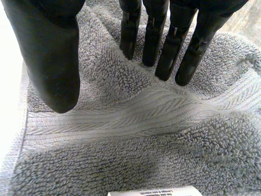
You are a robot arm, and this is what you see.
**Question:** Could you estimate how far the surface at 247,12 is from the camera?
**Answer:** 0.568 m

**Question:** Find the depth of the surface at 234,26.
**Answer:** 0.606 m

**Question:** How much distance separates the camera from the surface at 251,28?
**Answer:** 0.573 m

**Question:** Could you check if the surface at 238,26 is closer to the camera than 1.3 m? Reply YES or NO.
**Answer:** YES

